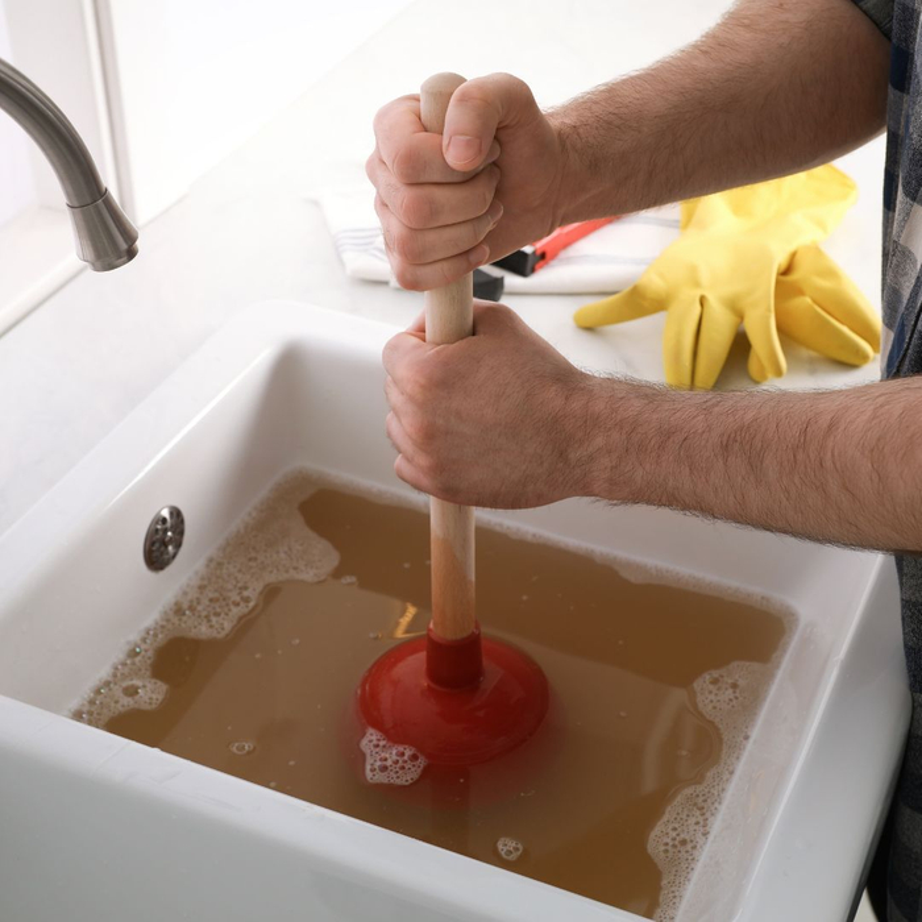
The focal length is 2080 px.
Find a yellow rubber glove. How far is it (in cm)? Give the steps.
Position in the image: (751, 281)
Opposite edges: (580, 325), (856, 196)
Apparent size = sqrt((856 - 580)^2 + (325 - 196)^2) = 305 px
True size ≈ 21.0 cm
Distance from the camera = focal length * true size / apparent size = 2080 * 21.0 / 305 = 143.2 cm
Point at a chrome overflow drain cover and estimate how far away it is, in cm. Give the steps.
Position in the image: (163, 539)
Opposite edges: (153, 570), (174, 506)
Apparent size = sqrt((174 - 153)^2 + (570 - 506)^2) = 67 px
True size ≈ 4.3 cm
Distance from the camera = focal length * true size / apparent size = 2080 * 4.3 / 67 = 133.5 cm
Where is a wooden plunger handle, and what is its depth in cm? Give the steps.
Position in the image: (440, 513)
Opposite edges: (440, 74), (456, 639)
Apparent size = sqrt((456 - 440)^2 + (639 - 74)^2) = 565 px
True size ≈ 31.4 cm
Distance from the camera = focal length * true size / apparent size = 2080 * 31.4 / 565 = 115.6 cm
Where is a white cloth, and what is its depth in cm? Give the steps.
Position in the image: (560, 275)
Opposite edges: (331, 231), (655, 257)
Apparent size = sqrt((655 - 331)^2 + (257 - 231)^2) = 325 px
True size ≈ 24.0 cm
Distance from the camera = focal length * true size / apparent size = 2080 * 24.0 / 325 = 153.6 cm
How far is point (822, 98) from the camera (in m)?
1.271
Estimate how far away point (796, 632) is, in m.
1.312
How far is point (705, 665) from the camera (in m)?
1.296
